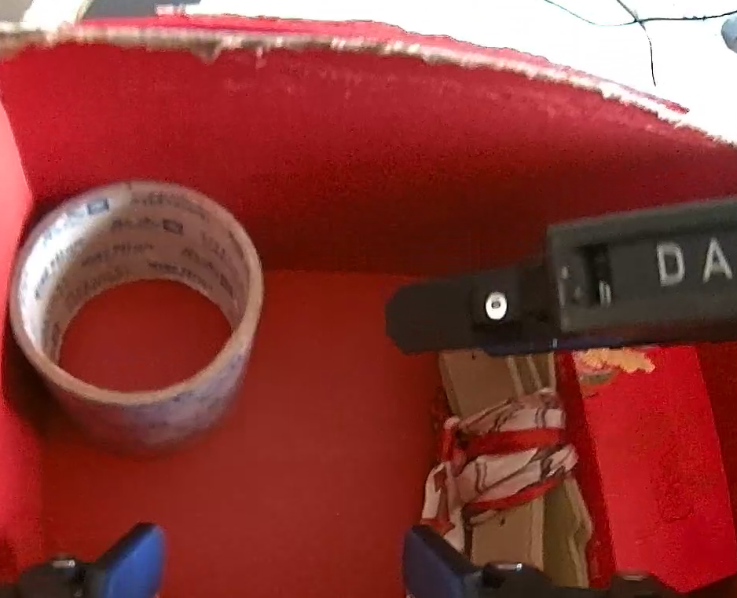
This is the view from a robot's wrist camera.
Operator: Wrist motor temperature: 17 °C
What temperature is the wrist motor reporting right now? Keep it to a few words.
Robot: 17 °C
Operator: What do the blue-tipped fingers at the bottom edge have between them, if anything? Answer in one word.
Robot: Nothing
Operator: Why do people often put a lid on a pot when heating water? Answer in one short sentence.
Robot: A lid keeps the heat in, so the water boils faster.
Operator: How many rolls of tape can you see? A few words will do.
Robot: One roll of tape.
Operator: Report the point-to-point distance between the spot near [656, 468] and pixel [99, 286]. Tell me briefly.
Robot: The spot near [656, 468] and pixel [99, 286] are 23.9 cm apart.
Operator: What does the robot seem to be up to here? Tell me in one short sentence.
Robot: It seems to be reaching into a red box with a few items in it.
